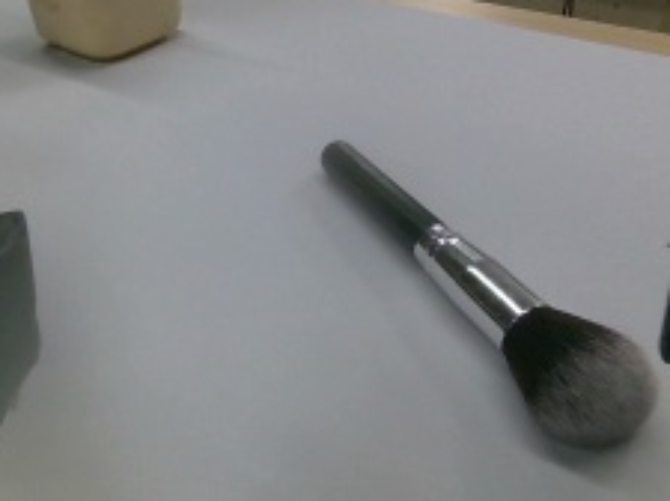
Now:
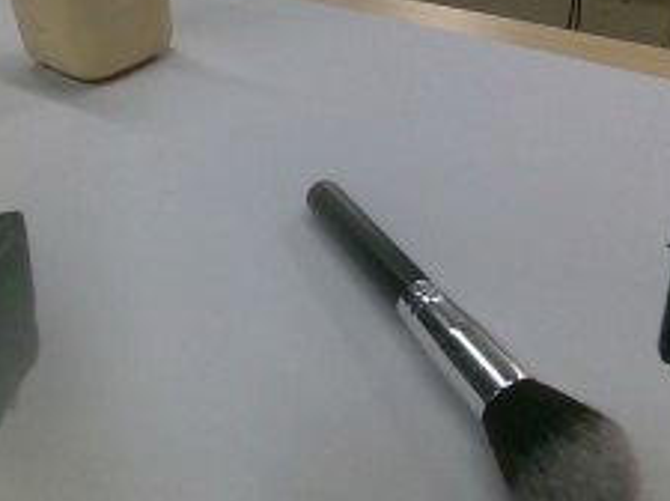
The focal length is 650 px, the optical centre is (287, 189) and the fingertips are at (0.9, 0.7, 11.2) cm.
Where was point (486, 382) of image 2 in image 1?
[503, 311]
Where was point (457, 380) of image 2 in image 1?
[475, 313]
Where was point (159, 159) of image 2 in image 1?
[172, 129]
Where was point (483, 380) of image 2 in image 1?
[501, 310]
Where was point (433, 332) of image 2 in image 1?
[450, 271]
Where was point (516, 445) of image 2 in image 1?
[538, 361]
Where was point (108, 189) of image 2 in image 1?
[123, 156]
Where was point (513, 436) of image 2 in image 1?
[534, 354]
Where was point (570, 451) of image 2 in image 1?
[590, 362]
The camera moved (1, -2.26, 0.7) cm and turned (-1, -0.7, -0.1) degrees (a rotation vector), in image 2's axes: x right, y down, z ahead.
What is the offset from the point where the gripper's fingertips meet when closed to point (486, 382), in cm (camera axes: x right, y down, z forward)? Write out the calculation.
Match in image 1: (503, 311)
Lens distortion: small
Corrected for the turn = (503, 311) rotated by (1, 0.7, 0.1) degrees = (511, 300)
Shift in y = 300 − 382 = -82 px
Pixels from centre = 300 − 189 = 111 px
Depth = (focal length × move down − pixels from centre × move ahead) ÷ shift = (650 × (-2.26) − 111 × 0.7) ÷ (-82) = (-1469 − 77.7) ÷ (-82) = -1546.7 ÷ (-82) = 18.9 cm
Right of the camera = (x − centre x) × depth ÷ focal length = (486 − 287) × 18.9 ÷ 650 = 5.8 cm
Down from the camera = (y − centre y) × depth ÷ focal length = (382 − 189) × 18.9 ÷ 650 = 5.6 cm
From the fingertips = (right, down, depth) − fingertips = (5.8, 5.6, 18.9) − (0.9, 0.7, 11.2) = (4.9, 4.9, 7.7) cm
Between the fingers? no
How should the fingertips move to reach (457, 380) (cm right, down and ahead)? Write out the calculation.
Match in image 1: (475, 313)
Lens distortion: small
Corrected for the turn = (475, 313) rotated by (1, 0.7, 0.1) degrees = (483, 302)
Shift in y = 302 − 380 = -78 px
Pixels from centre = 302 − 189 = 113 px
Depth = (focal length × move down − pixels from centre × move ahead) ÷ shift = (650 × (-2.26) − 113 × 0.7) ÷ (-78) = (-1469 − 79.1) ÷ (-78) = -1548.1 ÷ (-78) = 19.8 cm
Right of the camera = (x − centre x) × depth ÷ focal length = (457 − 287) × 19.8 ÷ 650 = 5.2 cm
Down from the camera = (y − centre y) × depth ÷ focal length = (380 − 189) × 19.8 ÷ 650 = 5.8 cm
From the fingertips = (right, down, depth) − fingertips = (5.2, 5.8, 19.8) − (0.9, 0.7, 11.2) = (4.3, 5.1, 8.6) cm
Between the fingers? no
